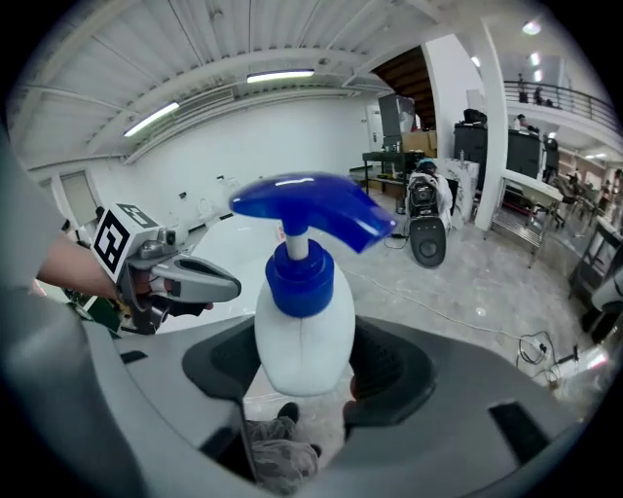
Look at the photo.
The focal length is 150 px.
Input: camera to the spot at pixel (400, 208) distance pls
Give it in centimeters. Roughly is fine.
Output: ~198 cm.
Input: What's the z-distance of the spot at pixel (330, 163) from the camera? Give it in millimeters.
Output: ~4009 mm.
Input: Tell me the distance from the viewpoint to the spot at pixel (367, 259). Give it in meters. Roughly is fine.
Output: ~1.36 m.
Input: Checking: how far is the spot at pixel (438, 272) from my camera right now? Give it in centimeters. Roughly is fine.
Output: ~102 cm.
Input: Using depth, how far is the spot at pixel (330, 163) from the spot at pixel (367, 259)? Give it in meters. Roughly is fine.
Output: ~3.66 m.
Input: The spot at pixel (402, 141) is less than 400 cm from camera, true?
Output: Yep.
